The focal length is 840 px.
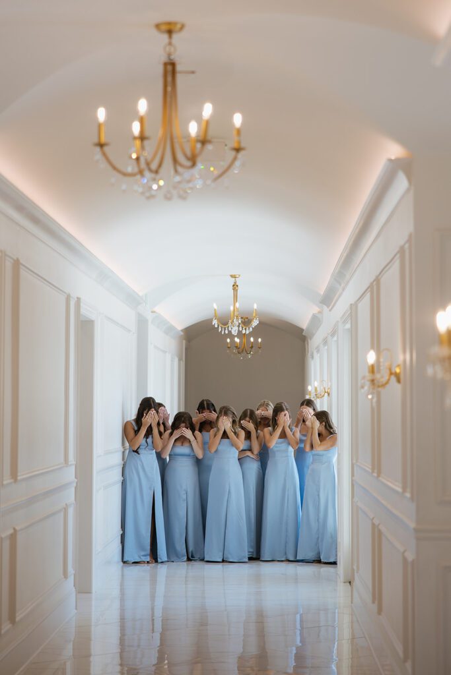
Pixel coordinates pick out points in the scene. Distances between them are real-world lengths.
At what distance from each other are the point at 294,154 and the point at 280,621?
362 cm

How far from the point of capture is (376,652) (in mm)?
5551

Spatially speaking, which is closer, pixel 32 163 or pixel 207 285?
pixel 32 163

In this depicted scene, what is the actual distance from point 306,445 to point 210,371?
33.8 feet

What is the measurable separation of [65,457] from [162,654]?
178 centimetres

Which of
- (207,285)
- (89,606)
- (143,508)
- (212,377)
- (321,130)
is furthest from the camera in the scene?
(212,377)

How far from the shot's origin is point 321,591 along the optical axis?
7.84 metres

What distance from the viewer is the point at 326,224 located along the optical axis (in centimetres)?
718

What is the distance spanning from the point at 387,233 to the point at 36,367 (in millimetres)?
2505

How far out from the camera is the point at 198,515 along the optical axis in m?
9.94

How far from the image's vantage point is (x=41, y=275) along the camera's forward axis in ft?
19.2

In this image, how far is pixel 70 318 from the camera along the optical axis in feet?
22.4

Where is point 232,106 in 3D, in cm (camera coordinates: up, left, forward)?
(136, -4, 492)

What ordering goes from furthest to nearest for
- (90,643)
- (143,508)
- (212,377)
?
1. (212,377)
2. (143,508)
3. (90,643)

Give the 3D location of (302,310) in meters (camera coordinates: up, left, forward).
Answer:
(0.45, -1.31, 14.20)

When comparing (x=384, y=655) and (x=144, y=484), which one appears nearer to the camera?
(x=384, y=655)

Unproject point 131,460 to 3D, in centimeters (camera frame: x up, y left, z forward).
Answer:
(-140, 108, 954)

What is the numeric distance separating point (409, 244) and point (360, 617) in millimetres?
3388

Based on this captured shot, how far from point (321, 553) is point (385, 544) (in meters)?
4.15

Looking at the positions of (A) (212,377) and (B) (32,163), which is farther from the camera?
(A) (212,377)

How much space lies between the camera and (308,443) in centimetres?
944

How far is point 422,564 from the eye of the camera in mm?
4266

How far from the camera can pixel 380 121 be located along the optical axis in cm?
430
